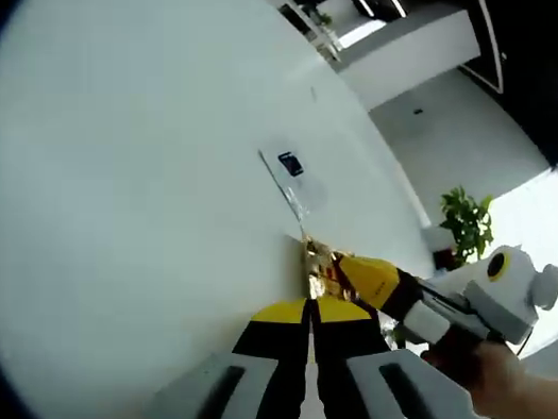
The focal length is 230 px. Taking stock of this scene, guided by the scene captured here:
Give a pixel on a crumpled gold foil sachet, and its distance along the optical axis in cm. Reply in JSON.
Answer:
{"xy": [317, 262], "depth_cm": 15.1}

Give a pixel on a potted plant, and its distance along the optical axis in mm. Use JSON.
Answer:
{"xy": [466, 219], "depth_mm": 710}

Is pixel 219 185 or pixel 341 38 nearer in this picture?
pixel 219 185

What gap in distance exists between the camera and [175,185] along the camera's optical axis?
0.102 meters

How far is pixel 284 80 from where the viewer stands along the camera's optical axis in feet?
0.910

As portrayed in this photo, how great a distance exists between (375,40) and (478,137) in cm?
172.0

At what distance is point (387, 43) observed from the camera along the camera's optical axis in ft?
5.696

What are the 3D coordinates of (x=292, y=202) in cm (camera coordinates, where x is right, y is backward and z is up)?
(1.1, -17.1, 0.5)

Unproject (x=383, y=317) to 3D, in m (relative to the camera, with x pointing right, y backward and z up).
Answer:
(0.106, -0.199, -0.115)

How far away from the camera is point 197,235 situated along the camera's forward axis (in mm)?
101

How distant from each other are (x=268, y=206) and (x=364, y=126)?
64.2 cm

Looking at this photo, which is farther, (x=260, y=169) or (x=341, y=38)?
(x=341, y=38)

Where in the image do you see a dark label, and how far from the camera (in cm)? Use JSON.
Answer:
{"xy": [292, 172], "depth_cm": 18.7}

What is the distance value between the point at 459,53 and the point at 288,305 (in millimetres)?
3162

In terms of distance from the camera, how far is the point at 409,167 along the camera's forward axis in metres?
2.425

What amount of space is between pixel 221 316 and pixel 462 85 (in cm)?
378.5

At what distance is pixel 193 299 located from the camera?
8.6cm

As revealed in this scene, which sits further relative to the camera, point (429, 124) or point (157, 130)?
point (429, 124)

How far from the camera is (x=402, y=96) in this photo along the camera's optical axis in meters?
2.713

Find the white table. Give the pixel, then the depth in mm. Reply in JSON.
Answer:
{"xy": [134, 174], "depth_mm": 86}

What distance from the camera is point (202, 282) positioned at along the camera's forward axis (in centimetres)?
9.3
